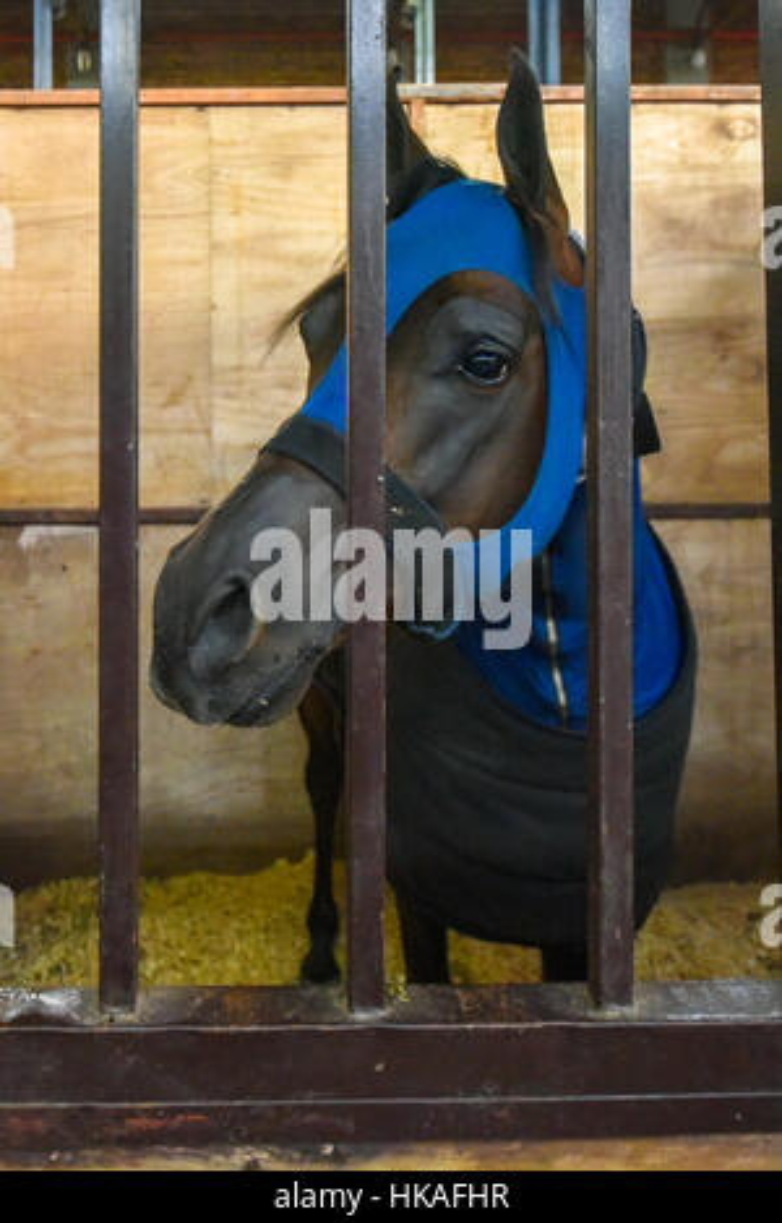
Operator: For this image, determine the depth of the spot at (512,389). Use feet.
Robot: 8.3
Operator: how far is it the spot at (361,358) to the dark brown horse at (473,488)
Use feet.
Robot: 2.2
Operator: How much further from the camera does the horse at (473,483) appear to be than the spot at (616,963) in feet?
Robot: 2.0
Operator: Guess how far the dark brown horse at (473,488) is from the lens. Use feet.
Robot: 8.2
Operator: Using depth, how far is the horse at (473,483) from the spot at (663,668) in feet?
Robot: 1.8
